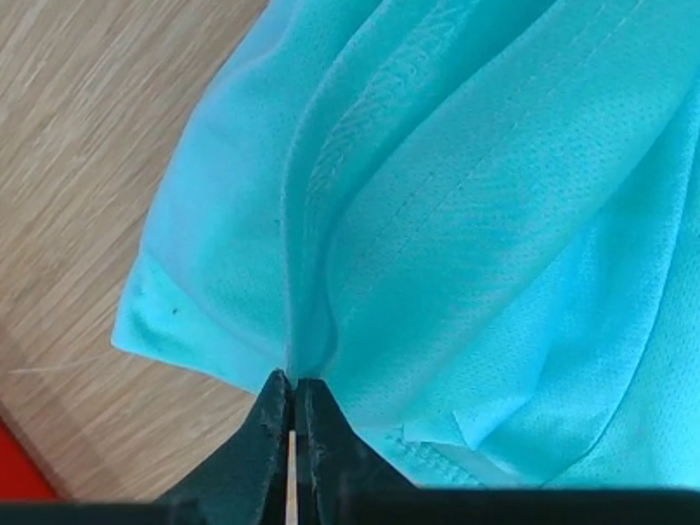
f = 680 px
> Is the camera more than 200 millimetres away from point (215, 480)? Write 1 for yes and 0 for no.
0
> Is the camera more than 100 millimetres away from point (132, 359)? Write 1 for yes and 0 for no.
1
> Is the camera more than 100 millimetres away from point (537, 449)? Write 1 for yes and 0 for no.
1
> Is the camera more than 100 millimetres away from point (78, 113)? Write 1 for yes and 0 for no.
1
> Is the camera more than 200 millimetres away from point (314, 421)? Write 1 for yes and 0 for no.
0
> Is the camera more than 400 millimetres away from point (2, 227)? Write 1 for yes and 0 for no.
0
